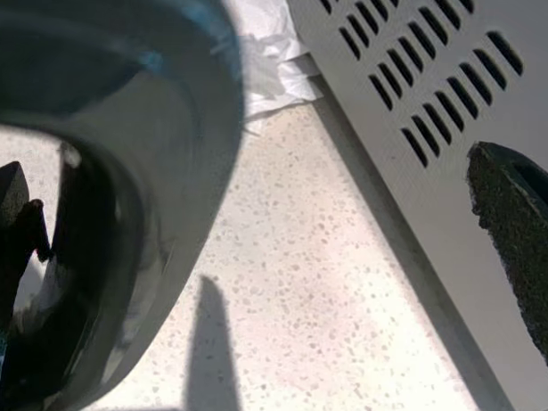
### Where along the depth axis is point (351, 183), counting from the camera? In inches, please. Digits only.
13.9

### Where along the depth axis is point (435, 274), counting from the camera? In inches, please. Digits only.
13.6

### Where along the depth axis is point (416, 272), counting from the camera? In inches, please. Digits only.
13.4

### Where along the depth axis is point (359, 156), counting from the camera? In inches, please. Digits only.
14.6

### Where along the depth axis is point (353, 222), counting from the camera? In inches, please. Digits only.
13.3

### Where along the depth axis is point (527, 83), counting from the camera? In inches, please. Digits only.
9.9

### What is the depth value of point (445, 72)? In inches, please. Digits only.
11.2

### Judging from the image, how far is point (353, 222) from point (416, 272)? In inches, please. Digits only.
1.8

